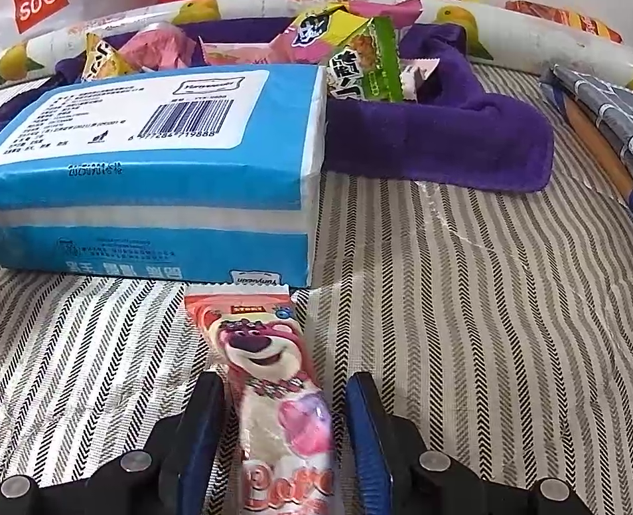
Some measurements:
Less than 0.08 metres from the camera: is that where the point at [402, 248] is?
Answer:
no
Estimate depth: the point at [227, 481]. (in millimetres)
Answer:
104
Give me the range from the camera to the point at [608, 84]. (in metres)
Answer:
0.276
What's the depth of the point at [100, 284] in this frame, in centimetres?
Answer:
15.6
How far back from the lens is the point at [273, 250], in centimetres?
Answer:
13.9
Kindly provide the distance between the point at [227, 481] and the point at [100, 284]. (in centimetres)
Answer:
10.0
